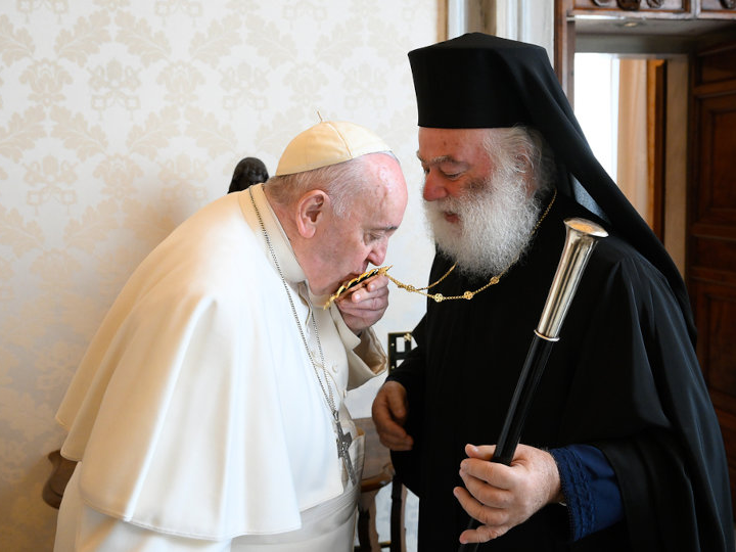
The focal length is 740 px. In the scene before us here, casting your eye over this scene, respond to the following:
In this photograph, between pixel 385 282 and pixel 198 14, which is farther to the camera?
pixel 198 14

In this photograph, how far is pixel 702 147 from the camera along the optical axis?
167 inches

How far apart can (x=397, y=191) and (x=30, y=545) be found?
2331 millimetres

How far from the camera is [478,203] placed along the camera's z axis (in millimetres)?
1900

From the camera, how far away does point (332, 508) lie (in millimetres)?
1827

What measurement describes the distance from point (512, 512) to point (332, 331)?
824 millimetres

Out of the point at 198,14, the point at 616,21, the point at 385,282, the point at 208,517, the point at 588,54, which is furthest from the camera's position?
the point at 588,54

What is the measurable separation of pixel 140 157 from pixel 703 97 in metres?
3.15

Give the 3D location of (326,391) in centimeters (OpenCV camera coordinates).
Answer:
(-11, 30, 192)

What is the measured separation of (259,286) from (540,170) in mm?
797

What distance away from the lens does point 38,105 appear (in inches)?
110

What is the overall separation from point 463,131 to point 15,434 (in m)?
2.22

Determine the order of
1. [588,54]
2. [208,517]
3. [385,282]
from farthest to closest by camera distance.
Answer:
[588,54]
[385,282]
[208,517]

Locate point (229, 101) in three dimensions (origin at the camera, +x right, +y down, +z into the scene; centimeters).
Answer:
(-56, -70, 296)

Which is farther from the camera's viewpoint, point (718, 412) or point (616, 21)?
point (718, 412)

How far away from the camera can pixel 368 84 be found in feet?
10.1

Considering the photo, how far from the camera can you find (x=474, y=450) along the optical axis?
54.7 inches

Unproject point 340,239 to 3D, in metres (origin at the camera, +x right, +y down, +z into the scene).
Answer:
(-0.07, -0.09, 1.78)

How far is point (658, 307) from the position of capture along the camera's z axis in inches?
62.9

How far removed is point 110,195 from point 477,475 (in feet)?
6.83

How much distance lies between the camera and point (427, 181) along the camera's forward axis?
6.44 feet

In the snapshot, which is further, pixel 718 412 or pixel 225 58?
pixel 718 412

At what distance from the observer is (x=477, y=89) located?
6.11ft
